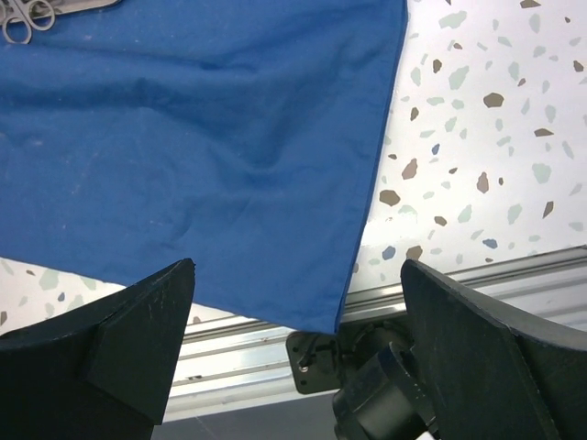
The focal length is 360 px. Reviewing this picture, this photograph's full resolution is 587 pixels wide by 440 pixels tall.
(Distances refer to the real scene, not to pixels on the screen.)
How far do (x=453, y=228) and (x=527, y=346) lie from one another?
0.321 meters

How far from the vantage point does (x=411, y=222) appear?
36.7cm

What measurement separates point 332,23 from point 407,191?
17.5 centimetres

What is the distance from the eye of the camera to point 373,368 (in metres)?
0.272

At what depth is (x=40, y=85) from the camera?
13.87 inches

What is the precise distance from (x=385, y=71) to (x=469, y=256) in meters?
0.203

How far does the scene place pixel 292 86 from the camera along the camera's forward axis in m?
0.347

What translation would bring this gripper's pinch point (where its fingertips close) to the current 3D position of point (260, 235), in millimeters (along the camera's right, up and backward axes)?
(-40, 8, -225)

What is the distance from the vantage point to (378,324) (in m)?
0.384

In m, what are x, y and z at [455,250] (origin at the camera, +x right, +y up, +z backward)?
(0.159, -0.026, -0.371)

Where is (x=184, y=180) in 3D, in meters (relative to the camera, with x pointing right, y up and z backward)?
(-0.118, 0.046, -0.366)

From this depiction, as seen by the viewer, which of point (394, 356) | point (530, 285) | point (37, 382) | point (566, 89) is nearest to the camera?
point (37, 382)

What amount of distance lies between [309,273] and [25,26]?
0.366m

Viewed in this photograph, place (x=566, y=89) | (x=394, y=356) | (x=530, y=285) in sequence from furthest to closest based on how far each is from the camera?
(x=530, y=285)
(x=566, y=89)
(x=394, y=356)

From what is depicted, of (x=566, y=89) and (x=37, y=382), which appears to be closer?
(x=37, y=382)

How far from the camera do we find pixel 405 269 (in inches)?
5.76

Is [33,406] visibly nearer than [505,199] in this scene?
Yes

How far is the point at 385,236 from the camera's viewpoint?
37.1 cm

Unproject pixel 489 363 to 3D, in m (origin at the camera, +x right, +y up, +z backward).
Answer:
(0.043, -0.031, -0.081)

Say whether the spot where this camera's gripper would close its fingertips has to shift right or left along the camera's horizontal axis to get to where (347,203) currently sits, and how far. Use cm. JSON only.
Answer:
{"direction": "right", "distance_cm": 4.8}

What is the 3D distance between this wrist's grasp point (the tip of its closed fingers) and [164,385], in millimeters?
64

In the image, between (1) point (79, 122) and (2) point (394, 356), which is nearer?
(2) point (394, 356)

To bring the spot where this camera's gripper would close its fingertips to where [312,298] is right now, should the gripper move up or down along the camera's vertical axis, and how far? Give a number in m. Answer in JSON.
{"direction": "down", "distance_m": 0.059}

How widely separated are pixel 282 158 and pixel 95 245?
0.220 metres

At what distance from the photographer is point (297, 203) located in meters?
0.366

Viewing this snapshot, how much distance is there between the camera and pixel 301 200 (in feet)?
1.200

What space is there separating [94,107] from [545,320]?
405mm
